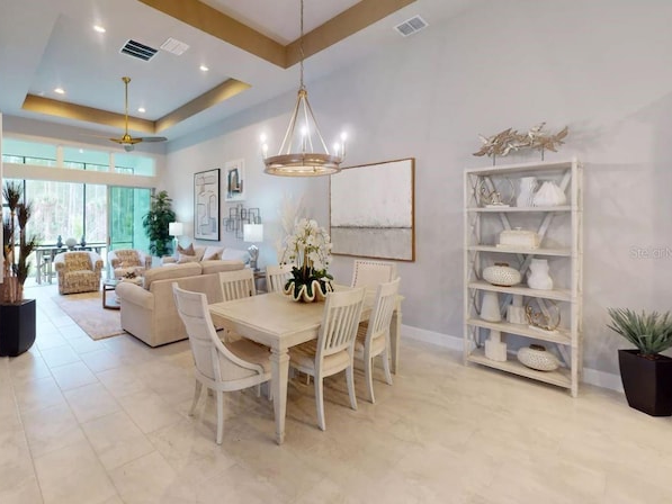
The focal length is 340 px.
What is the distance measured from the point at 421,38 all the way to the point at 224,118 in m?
4.50

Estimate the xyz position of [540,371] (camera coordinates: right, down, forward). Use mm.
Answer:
(1821, 1068, 3025)

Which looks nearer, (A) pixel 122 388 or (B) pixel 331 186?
(A) pixel 122 388

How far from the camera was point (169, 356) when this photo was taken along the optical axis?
3.63 m

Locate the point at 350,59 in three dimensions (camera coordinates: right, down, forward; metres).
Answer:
(0.20, -2.62, 4.58)

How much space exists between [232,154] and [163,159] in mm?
3349

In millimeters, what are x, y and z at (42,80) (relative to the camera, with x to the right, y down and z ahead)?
(-5114, -2985, 5777)

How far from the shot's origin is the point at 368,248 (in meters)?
4.65

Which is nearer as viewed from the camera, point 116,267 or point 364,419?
point 364,419

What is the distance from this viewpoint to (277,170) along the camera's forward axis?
287 cm

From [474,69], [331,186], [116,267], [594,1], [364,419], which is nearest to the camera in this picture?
[364,419]

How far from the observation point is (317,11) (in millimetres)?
3984

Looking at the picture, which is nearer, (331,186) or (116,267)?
(331,186)

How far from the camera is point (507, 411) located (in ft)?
8.50

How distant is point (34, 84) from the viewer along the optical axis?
19.5ft

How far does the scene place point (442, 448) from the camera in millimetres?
2149

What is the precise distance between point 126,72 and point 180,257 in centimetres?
334

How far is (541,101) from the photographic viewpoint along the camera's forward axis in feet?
10.6

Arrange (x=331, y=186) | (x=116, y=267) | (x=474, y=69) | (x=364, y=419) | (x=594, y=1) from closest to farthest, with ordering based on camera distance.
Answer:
1. (x=364, y=419)
2. (x=594, y=1)
3. (x=474, y=69)
4. (x=331, y=186)
5. (x=116, y=267)

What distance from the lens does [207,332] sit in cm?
209

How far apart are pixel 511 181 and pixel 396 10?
7.13 ft

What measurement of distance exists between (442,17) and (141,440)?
4.84m

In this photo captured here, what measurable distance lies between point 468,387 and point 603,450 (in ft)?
3.21
